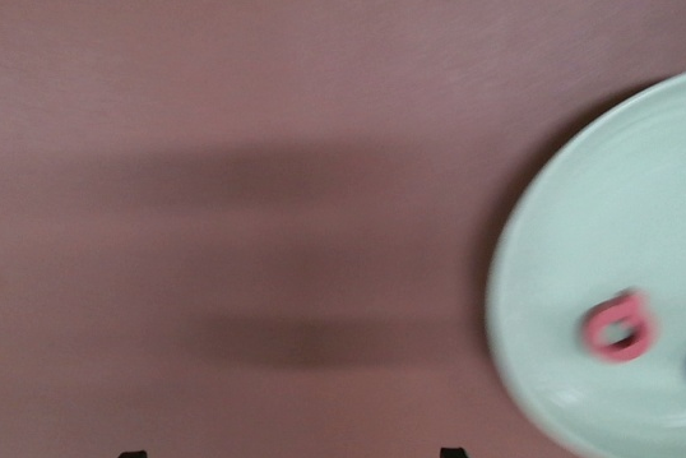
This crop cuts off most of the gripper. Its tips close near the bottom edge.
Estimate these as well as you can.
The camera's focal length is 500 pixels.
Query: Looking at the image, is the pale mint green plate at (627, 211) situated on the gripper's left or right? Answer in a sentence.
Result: Relative to the gripper, the pale mint green plate at (627, 211) is on the right.
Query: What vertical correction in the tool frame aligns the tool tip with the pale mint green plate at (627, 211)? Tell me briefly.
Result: Shift 8.3 centimetres up.
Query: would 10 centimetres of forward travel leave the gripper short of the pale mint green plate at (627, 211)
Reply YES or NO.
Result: NO
